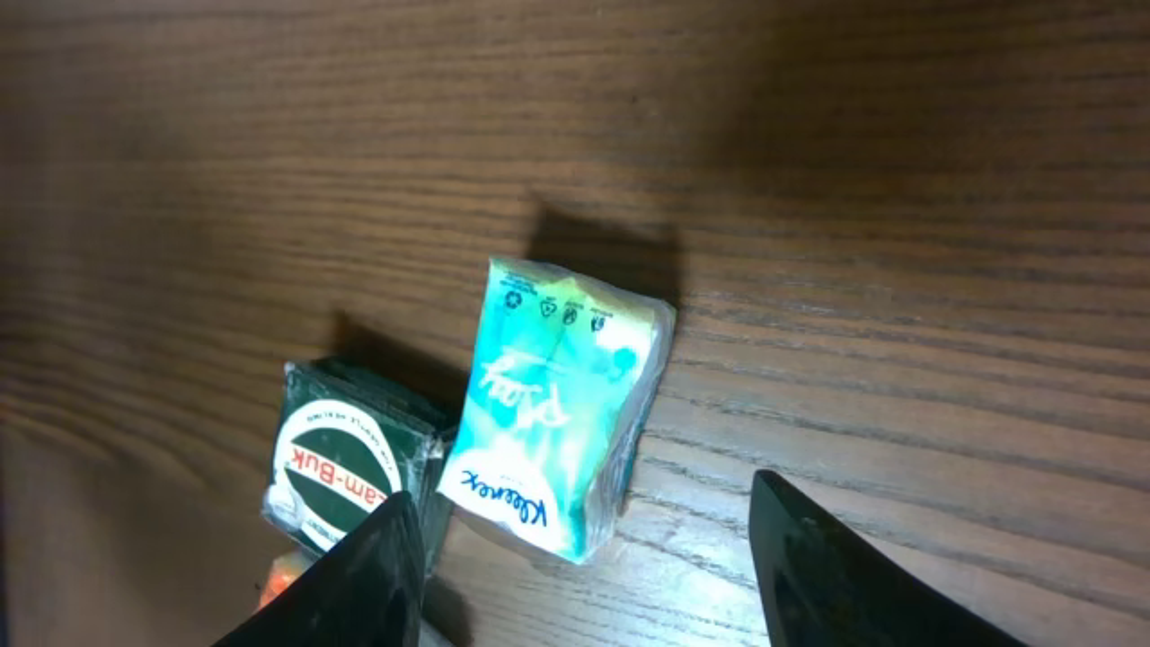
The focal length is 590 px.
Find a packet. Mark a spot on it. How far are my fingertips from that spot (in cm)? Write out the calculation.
Where the fingertips would meet: pixel (568, 534), depth ~ 9.5 cm
Packet: pixel (572, 342), depth ~ 14.9 cm
Forward = object depth - fingertip depth = 14.9 - 9.5 = 5.4 cm
Right of the fingertips ~ 0.1 cm
Down from the fingertips ~ -2.9 cm
Straight-line distance = sqrt(forward**2 + right**2 + down**2) = sqrt(5.4**2 + 0.1**2 + (-2.9)**2) = 6.1 cm
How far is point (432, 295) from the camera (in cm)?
20.1
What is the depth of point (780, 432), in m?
0.163
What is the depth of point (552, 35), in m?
0.176
